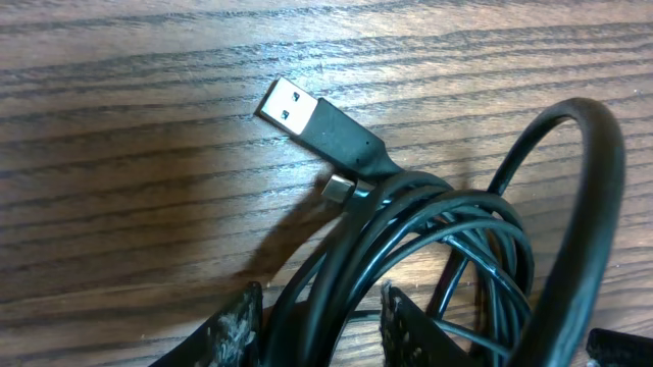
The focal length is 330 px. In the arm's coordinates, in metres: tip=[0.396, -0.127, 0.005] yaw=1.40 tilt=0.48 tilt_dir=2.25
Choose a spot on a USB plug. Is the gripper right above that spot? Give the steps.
USB plug: pixel (322, 128)
Spot straight below the gripper: (324, 301)
Offset right in the picture ≈ 0.002 m
Offset up in the picture ≈ 0.050 m
Picture right, in the arm's axes = (cos(yaw), sin(yaw)) = (cos(1.40), sin(1.40)) = (0.170, 0.985)
Picture up, in the arm's axes = (-sin(yaw), cos(yaw)) = (-0.985, 0.170)
Move = offset right × picture right + offset up × picture up = 0.002 × (0.170, 0.985) + 0.050 × (-0.985, 0.170) = (-0.049, 0.010) m
Target = tip + move = (0.396, -0.127) + (-0.049, 0.010) = (0.347, -0.117) m
Length of the move = √((-0.049)² + 0.010²) = 0.050 m
Lined up (within 0.02 m)? 0.050 ≥ 0.02, so no
